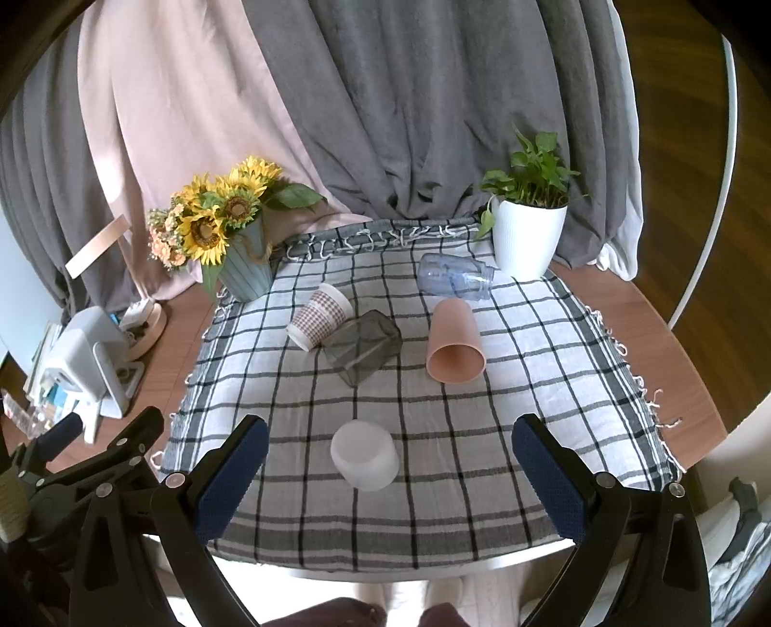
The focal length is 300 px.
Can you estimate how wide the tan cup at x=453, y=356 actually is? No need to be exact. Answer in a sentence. From the image, the width of the tan cup at x=453, y=356 is estimated at 65 millimetres.
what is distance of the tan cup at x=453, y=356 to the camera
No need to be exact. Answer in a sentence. The distance between the lens and the tan cup at x=453, y=356 is 404 millimetres.
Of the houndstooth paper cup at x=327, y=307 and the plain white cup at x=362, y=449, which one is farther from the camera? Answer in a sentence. Seen from the camera, of the plain white cup at x=362, y=449 and the houndstooth paper cup at x=327, y=307 the further one is the houndstooth paper cup.
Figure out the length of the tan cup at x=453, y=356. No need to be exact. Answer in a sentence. At full length, the tan cup at x=453, y=356 measures close to 118 millimetres.
